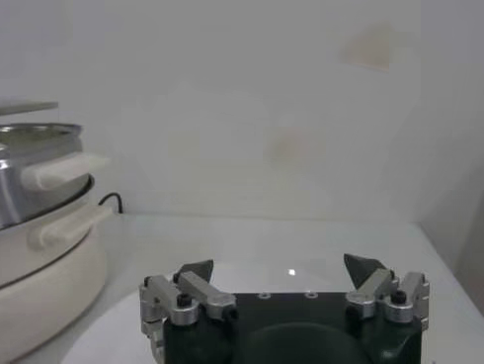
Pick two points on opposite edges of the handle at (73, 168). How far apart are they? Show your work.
Real size ≈ 9.0 cm
Opposite edges: (22, 183), (108, 158)
Size in the image = √((108 − 22)² + (183 − 158)²) = 90 px
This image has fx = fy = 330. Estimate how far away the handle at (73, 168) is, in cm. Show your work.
Depth = focal length × real size ÷ size in the image = 330 × 9.0 ÷ 90 = 33.0 cm
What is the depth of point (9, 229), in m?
0.30
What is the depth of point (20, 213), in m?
0.31
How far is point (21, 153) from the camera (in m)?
0.31
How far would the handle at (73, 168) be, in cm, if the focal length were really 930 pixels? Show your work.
Depth = focal length × real size ÷ size in the image = 930 × 9.0 ÷ 90 = 93.0 cm
